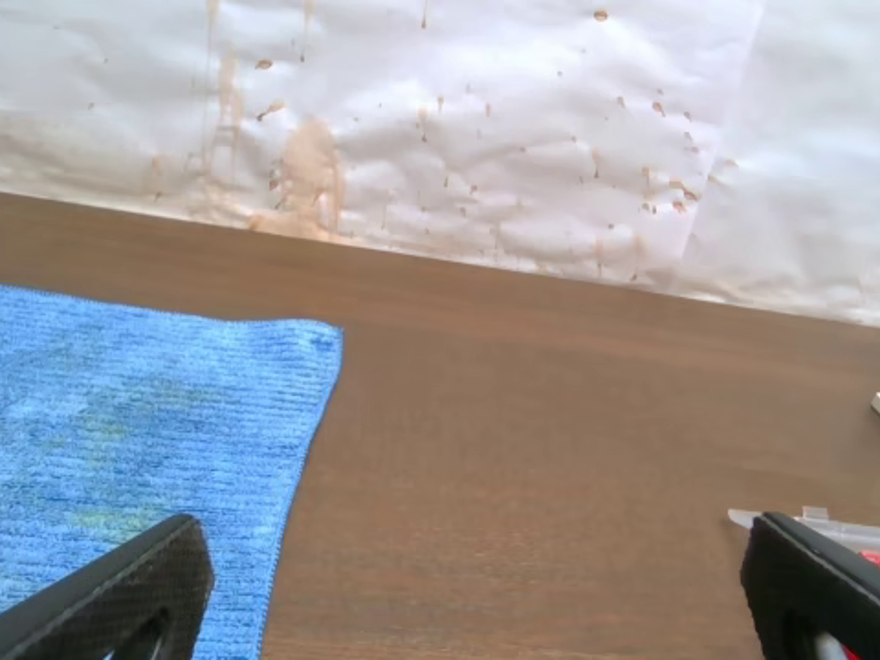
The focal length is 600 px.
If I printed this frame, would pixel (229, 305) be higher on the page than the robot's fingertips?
yes
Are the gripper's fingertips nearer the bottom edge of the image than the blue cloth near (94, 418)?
yes
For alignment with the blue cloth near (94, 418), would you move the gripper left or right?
left
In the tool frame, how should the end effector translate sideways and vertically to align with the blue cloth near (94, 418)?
left by 223 millimeters / down by 121 millimeters
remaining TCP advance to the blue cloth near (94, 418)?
roughly 194 millimeters
